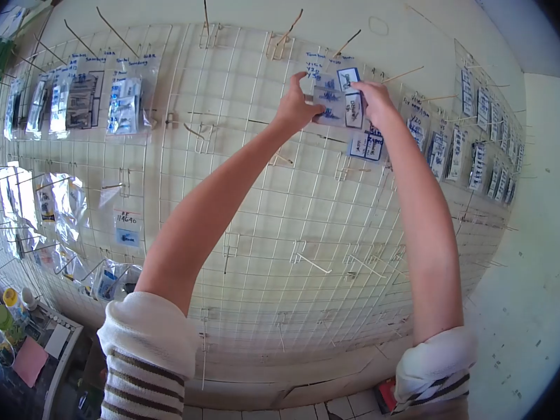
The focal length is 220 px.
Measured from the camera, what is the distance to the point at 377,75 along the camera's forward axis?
0.402 meters

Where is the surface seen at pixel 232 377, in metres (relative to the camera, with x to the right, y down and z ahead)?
(-0.222, 0.834, 0.805)

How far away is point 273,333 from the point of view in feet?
2.267

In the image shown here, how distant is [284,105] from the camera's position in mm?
288

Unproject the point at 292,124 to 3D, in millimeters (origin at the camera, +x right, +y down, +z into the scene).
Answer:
(17, -117, 279)

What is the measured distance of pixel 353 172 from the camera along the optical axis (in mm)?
495

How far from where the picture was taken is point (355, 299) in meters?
0.706

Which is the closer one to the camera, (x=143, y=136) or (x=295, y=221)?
(x=143, y=136)

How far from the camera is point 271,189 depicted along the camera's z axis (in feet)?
1.592

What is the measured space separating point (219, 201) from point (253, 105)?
27.7 cm

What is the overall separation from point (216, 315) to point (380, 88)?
0.727 m

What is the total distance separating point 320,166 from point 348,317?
2.023 feet

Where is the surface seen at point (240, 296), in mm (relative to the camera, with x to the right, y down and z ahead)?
(-113, 254, 588)

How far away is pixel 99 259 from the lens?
1.446ft

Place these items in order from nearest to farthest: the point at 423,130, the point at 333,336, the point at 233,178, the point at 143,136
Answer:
the point at 233,178 → the point at 143,136 → the point at 423,130 → the point at 333,336

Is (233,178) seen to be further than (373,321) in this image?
No

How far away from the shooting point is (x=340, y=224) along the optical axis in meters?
0.554

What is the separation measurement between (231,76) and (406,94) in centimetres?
43.3

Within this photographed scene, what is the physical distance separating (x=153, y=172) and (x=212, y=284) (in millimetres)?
331

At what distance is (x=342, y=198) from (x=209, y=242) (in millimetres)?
388

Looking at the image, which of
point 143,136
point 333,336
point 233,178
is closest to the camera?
point 233,178

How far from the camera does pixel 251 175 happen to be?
0.253 meters
